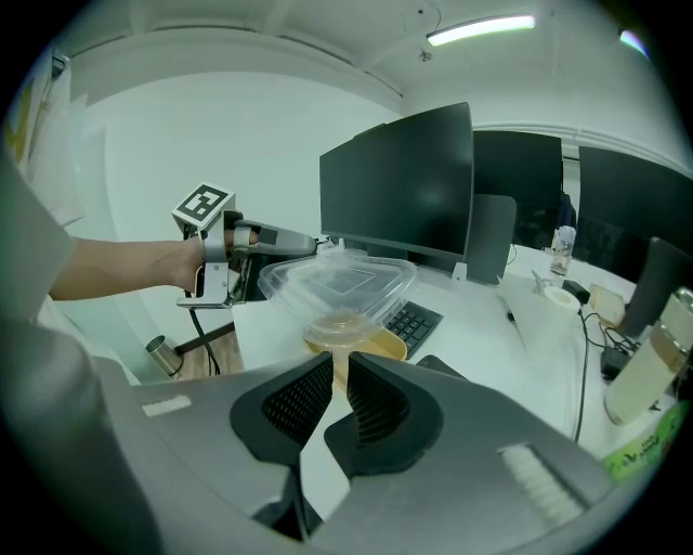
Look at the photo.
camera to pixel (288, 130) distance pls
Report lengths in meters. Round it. 1.24
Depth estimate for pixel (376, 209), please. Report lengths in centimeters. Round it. 42
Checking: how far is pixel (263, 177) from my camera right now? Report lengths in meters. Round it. 1.28
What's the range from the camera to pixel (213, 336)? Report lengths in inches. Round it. 52
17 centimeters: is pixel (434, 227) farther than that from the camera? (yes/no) Yes.
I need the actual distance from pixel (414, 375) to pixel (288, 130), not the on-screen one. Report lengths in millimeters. 1980
